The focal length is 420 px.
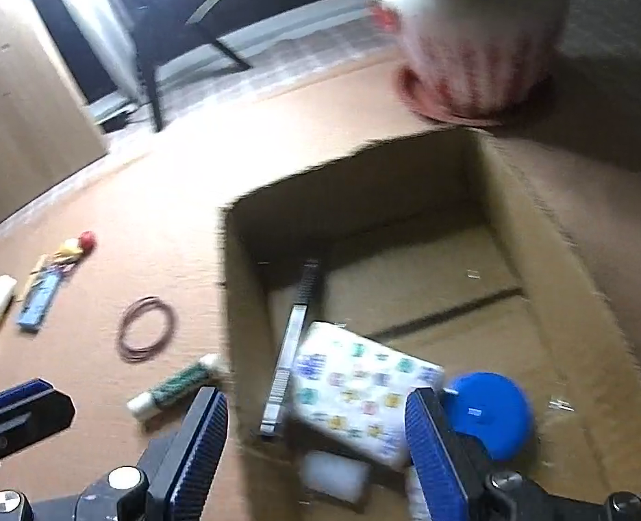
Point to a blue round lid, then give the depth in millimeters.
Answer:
(489, 409), 187 millimeters

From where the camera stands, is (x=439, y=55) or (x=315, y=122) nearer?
(x=439, y=55)

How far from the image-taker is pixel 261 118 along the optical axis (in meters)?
0.426

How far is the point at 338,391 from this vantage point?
7.93 inches

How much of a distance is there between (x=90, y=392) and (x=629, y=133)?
50.3 cm

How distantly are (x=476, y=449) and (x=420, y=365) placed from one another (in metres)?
0.116

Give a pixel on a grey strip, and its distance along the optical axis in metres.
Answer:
(292, 348), 0.222 metres

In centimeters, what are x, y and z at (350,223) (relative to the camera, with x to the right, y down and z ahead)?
(2.1, -2.5, 28.6)

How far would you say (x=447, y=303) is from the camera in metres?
0.242

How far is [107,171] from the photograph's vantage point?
46.4 centimetres

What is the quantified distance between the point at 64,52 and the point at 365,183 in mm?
539

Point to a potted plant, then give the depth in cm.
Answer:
(470,32), 24.7 cm

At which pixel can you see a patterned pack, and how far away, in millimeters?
(360, 388), 199 millimeters

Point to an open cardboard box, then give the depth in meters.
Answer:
(243, 292), 0.242 meters

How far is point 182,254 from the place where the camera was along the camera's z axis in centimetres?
33.8

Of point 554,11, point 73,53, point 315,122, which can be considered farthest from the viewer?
point 73,53

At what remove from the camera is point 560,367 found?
0.199m

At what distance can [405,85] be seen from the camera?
0.380m

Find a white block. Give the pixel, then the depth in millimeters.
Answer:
(336, 474), 194 millimeters

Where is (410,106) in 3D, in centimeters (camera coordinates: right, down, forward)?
(8.5, -14.6, 37.5)

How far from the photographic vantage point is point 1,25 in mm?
346

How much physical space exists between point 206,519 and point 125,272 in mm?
226

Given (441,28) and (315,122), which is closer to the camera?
(441,28)
